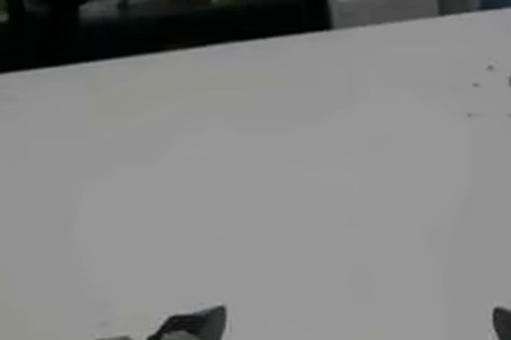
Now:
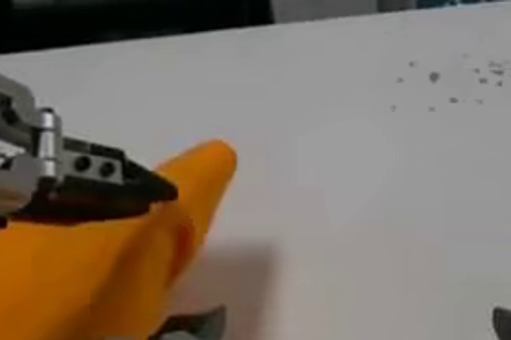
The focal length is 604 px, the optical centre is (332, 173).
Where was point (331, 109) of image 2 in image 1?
[402, 116]
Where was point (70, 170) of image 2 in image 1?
moved
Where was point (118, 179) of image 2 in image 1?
moved
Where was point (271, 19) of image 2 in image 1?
[330, 26]
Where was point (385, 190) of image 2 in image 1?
[465, 204]
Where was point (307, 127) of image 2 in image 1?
[377, 136]
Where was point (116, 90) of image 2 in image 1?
[177, 100]
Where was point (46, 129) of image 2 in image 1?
moved
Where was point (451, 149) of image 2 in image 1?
out of view
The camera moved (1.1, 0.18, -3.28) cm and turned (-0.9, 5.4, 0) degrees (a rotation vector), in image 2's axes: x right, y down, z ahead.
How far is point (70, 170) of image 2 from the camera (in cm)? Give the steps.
Match in image 1: it moved, so can't triangulate
Depth ≈ 20.6 cm
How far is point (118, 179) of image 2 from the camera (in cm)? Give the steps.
Match in image 1: it moved, so can't triangulate
Depth ≈ 22.5 cm
